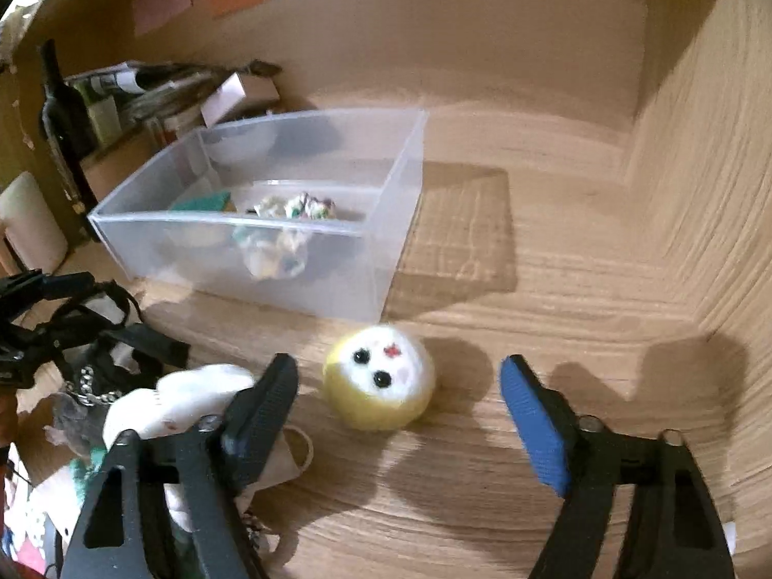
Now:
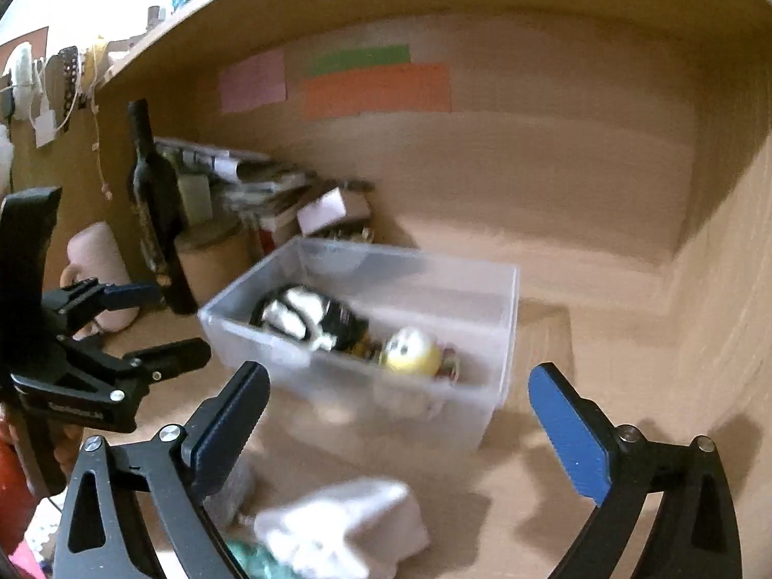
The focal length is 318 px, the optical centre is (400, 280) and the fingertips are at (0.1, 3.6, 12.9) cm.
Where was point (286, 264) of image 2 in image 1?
[191, 159]
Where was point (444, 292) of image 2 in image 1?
[361, 163]
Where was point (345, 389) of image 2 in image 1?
[216, 255]
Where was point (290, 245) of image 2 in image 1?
[190, 137]
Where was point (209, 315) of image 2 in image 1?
[100, 214]
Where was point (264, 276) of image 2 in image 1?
[162, 168]
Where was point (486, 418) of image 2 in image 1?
[367, 268]
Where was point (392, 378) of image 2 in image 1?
[245, 221]
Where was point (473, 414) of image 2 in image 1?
[350, 262]
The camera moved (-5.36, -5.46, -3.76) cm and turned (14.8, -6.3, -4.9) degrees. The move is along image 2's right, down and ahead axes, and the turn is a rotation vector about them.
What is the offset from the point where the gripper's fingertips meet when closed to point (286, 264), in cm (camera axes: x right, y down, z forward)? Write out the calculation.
Same point in image 1: (191, 159)
Lens distortion: too large to triangulate
Depth ≈ 34.5 cm
Right of the camera ≈ -12.9 cm
Down from the camera ≈ -1.9 cm
Offset = (right, down, depth) − fingertips = (-12.9, -1.9, 34.5) − (0.1, 3.6, 12.9) = (-13.0, -5.5, 21.6) cm
Would closing now pinch that exact spot? no
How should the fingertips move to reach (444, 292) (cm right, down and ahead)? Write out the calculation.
Same point in image 1: (361, 163)
Lens distortion: too large to triangulate
Depth ≈ 32.1 cm
Right of the camera = (x − centre x) × depth / focal length = (444 − 400) × 32.1 / 318 = 4.4 cm
Down from the camera = (y − centre y) × depth / focal length = (292 − 280) × 32.1 / 318 = 1.2 cm
Offset = (right, down, depth) − fingertips = (4.4, 1.2, 32.1) − (0.1, 3.6, 12.9) = (4.3, -2.4, 19.2) cm
Would closing now pinch that exact spot? no
